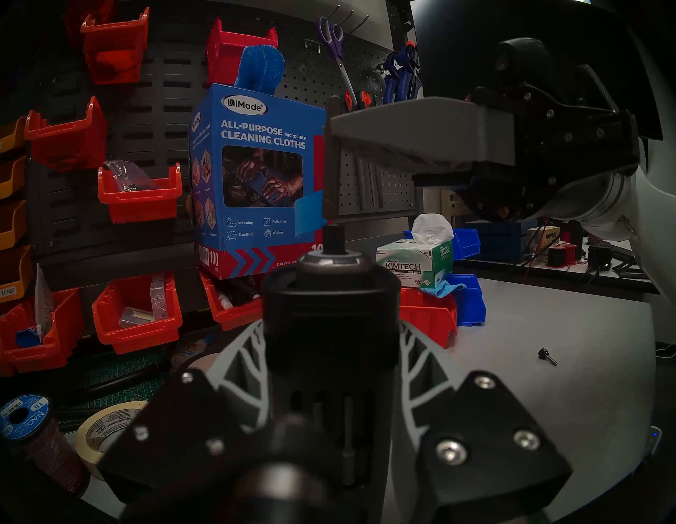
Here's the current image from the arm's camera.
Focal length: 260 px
**Determine whether the Kimtech tissue box is positioned at a distance of less than 20cm from the camera. (yes/no)
(Use "None" if it's out of view.)**
no

**Estimate depth: the spot at pixel [398, 28]. I need it in centimeters. No need to be exact.**
73cm

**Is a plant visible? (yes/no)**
no

